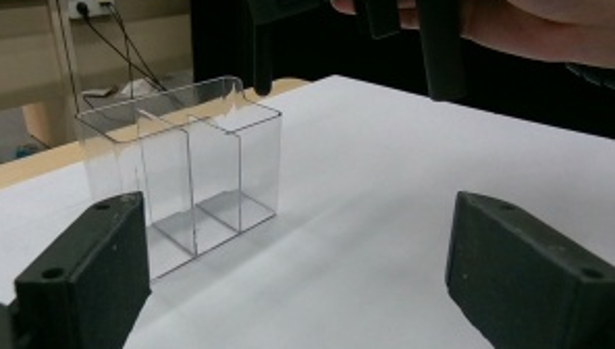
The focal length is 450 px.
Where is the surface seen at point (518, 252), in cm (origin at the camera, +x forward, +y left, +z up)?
(8.3, -3.7, -1.4)

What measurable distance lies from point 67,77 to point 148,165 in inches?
60.63

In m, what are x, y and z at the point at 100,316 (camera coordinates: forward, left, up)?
(0.070, 0.034, -0.023)

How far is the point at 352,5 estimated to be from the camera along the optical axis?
302mm

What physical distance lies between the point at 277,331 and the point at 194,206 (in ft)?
0.307

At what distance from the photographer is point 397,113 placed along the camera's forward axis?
0.592m

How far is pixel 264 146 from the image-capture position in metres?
0.318

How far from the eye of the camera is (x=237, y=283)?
292mm

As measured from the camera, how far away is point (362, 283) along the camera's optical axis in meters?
0.302

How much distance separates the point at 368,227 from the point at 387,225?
0.054 ft

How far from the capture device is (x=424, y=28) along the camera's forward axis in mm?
298

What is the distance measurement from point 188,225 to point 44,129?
1.873 m

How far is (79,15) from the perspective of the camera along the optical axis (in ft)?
4.873

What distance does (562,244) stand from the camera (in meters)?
0.080

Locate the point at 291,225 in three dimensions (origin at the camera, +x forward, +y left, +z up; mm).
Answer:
(356, 13, -40)

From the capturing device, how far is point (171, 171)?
0.859ft

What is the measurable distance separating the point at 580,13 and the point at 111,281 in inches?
10.93

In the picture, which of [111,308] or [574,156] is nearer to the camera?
[111,308]

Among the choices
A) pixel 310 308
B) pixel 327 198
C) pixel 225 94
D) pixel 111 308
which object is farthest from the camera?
pixel 327 198

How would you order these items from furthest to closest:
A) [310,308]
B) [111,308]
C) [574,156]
1. [574,156]
2. [310,308]
3. [111,308]

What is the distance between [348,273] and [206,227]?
0.101 meters

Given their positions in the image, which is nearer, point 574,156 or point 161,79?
point 574,156

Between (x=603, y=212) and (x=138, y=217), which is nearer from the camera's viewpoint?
(x=138, y=217)
